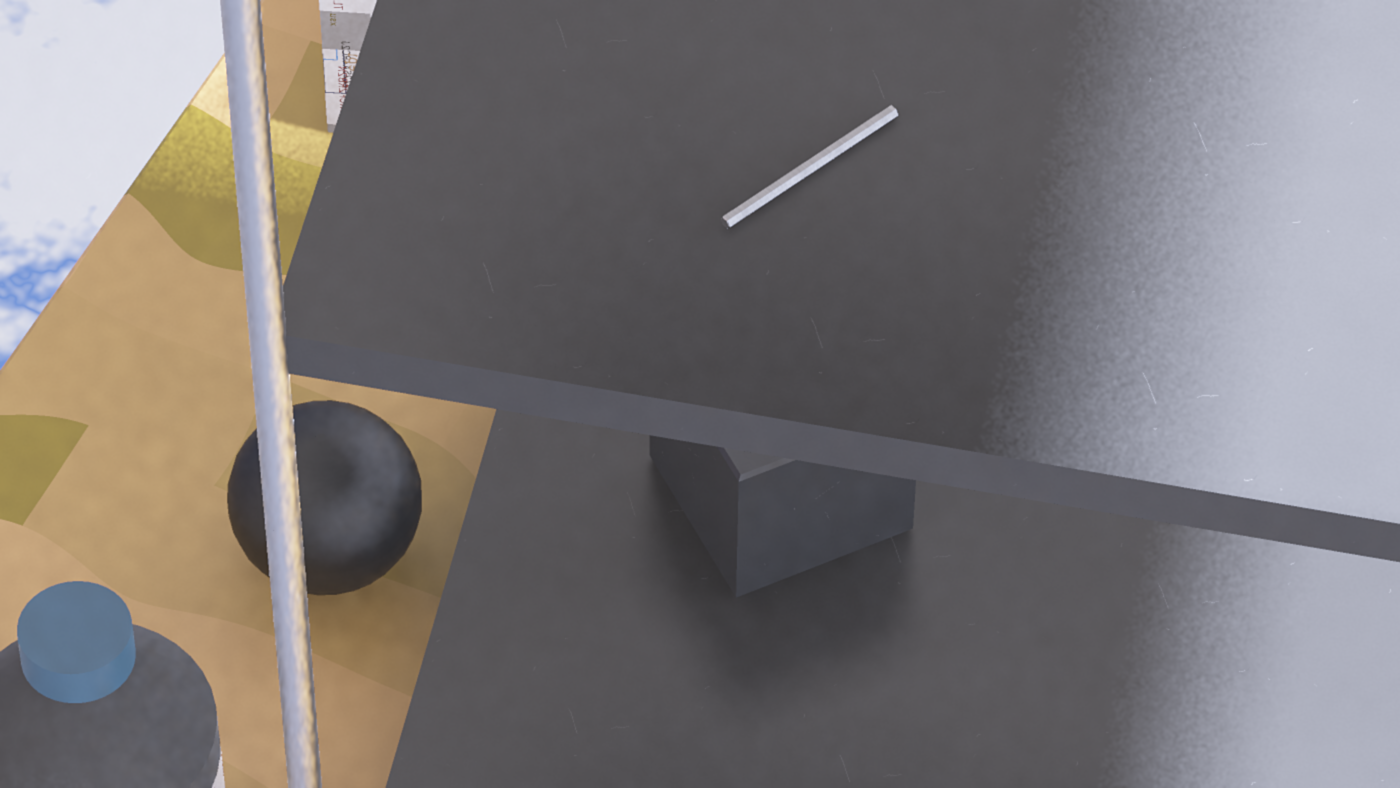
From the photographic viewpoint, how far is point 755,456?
160.5 cm

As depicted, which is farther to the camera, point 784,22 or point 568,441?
point 568,441

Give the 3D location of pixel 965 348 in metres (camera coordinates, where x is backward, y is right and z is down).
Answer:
(-1.328, 0.062, -0.011)

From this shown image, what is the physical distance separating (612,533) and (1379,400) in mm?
388

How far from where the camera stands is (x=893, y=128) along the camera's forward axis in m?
1.370

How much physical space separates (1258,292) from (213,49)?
1.516 metres

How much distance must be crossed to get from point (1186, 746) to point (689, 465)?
0.164 m

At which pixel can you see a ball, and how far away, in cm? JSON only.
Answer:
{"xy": [336, 496], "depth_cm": 162.1}

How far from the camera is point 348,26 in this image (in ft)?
5.685

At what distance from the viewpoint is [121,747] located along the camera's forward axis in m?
1.487

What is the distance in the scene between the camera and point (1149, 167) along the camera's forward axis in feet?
4.472

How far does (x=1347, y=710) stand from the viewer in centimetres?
162.2

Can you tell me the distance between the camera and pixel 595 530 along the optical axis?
166.0 centimetres

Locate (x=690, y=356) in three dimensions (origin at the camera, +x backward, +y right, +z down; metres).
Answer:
(-1.326, -0.002, -0.009)

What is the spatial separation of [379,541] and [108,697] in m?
0.164

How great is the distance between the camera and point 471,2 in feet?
4.574

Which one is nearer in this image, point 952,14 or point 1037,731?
point 952,14
